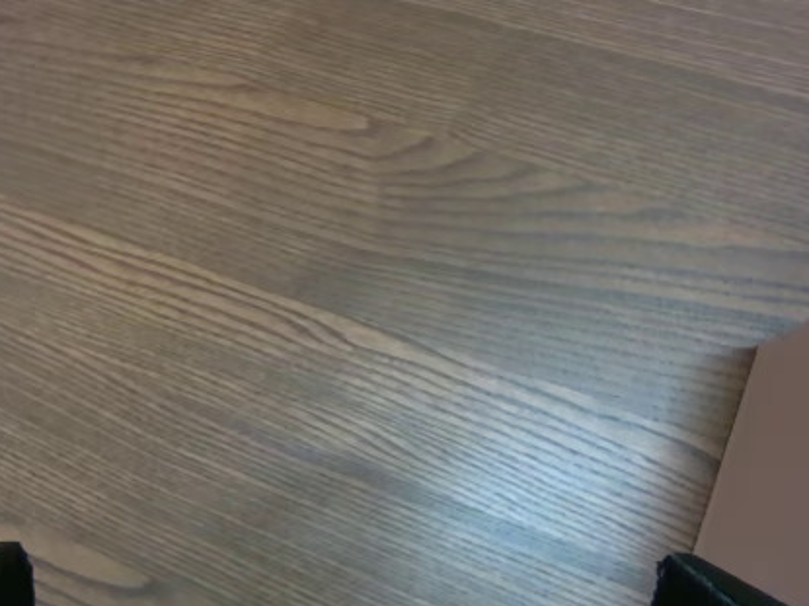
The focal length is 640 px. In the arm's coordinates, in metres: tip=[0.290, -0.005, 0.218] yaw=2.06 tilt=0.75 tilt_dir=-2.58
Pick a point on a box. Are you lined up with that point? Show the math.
Box: pixel (786, 536)
Spot straight below the gripper: (374, 552)
Gap right in the image ≈ 0.153 m
Gap up in the image ≈ 0.009 m
Image right, in the arm's axes = (cos(yaw), sin(yaw)) = (cos(2.06), sin(2.06)) = (-0.470, 0.883)
Image up, in the arm's axes = (-sin(yaw), cos(yaw)) = (-0.883, -0.470)
Move = gap right × image right + gap up × image up = 0.153 × (-0.470, 0.883) + 0.009 × (-0.883, -0.470) = (-0.080, 0.131) m
Goal = tip + move = (0.290, -0.005) + (-0.080, 0.131) = (0.210, 0.126) m
Distance to move = √((-0.080)² + 0.131²) = 0.153 m
Lined up (within 0.02 m)? 0.153 ≥ 0.02, so no
